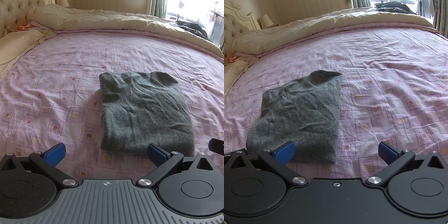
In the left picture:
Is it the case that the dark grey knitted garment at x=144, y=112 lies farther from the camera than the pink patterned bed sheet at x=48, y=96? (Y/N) N
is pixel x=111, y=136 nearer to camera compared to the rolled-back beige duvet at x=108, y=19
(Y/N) Y
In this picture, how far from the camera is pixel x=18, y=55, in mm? 513mm
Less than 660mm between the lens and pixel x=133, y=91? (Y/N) Y
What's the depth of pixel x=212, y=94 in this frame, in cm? 37.3cm
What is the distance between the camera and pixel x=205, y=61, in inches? 23.1in
